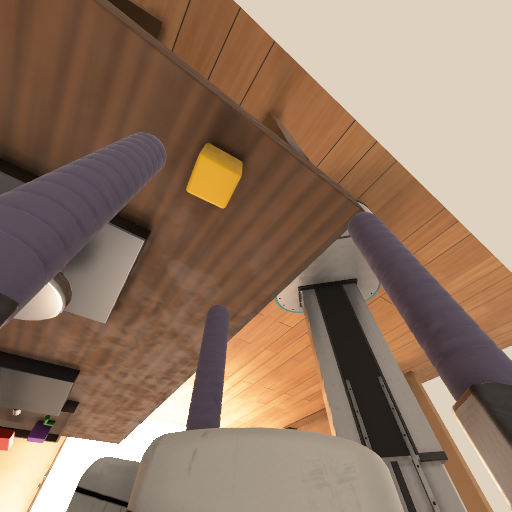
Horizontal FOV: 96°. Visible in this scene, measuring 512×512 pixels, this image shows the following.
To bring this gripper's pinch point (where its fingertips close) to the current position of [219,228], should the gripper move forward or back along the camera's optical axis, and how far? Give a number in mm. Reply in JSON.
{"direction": "forward", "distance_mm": 99}

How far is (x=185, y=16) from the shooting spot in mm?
704

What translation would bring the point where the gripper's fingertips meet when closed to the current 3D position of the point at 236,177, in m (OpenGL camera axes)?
(-0.009, 0.048, -0.033)

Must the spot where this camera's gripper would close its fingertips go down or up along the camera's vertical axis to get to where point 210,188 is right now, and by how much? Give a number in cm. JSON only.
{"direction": "up", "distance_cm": 4.2}

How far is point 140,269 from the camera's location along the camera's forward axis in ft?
0.889

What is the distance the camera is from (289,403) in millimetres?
2510

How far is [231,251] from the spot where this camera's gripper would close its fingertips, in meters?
0.119

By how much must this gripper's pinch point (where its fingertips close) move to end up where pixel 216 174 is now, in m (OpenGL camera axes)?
(-0.024, 0.050, -0.032)

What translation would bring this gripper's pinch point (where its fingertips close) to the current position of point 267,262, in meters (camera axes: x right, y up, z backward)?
(0.019, -0.018, -0.128)

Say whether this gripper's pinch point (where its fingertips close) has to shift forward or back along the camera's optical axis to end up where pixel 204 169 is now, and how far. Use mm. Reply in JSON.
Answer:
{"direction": "forward", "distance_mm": 29}

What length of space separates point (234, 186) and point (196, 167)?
31 mm

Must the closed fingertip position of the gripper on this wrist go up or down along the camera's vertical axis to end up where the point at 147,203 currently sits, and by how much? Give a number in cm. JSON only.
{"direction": "up", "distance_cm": 4.0}

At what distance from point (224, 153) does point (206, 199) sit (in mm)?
41

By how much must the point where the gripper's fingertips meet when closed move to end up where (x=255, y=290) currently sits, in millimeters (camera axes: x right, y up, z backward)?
(5, -55, -156)

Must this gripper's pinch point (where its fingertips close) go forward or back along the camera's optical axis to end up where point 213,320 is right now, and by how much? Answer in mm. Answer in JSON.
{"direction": "forward", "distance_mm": 18}

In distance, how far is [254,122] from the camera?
192 millimetres

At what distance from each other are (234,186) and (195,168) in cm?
3.1

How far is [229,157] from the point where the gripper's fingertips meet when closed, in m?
0.084

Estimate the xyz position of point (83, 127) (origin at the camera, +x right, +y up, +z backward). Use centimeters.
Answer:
(-13.6, 10.1, -18.1)

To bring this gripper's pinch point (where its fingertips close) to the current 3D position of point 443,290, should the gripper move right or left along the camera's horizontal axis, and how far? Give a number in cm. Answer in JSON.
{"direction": "right", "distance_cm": 6.9}
